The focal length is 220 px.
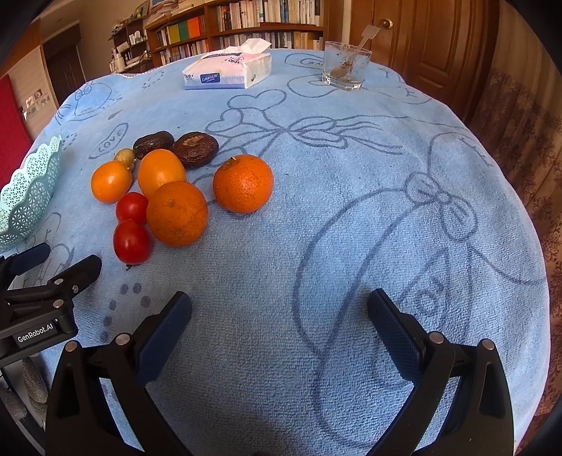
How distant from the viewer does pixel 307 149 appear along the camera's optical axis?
0.588 ft

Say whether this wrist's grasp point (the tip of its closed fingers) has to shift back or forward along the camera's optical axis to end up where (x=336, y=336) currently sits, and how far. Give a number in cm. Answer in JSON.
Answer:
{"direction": "back", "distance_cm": 3.3}

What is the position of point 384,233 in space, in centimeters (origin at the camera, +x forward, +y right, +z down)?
(12.9, 6.8, 0.1)

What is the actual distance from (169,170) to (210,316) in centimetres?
10.0

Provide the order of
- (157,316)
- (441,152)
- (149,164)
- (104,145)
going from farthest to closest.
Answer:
1. (104,145)
2. (441,152)
3. (149,164)
4. (157,316)

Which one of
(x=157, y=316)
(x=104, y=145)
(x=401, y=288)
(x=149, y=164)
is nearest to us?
(x=157, y=316)

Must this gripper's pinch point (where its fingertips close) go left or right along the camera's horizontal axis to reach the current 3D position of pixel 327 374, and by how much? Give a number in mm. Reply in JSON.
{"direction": "right", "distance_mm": 22}

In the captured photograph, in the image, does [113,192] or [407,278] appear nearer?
[407,278]

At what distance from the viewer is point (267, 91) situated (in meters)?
0.251

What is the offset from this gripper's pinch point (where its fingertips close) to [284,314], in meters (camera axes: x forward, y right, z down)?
(-0.025, 0.001, 0.006)

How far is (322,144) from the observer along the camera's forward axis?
0.593 ft

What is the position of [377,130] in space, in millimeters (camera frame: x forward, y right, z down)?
(197, 105, -107)

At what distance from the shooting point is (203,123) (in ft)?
0.697

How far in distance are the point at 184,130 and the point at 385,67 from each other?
442 millimetres

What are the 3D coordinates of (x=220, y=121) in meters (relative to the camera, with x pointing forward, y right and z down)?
(0.212, -0.065, -0.121)

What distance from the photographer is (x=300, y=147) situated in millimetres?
180

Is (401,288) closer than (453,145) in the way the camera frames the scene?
Yes

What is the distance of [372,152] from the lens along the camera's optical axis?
177 millimetres

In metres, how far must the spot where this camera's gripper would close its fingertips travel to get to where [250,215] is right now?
0.052

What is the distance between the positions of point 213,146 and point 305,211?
0.310 ft

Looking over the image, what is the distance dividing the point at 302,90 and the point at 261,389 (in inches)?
12.76

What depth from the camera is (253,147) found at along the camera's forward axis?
180 mm

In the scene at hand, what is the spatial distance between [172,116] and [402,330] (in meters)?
0.314

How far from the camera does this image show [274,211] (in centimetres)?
14.1

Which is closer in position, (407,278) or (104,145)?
(407,278)

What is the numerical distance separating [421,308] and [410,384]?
0.045m

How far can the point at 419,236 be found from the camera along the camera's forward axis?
126 millimetres
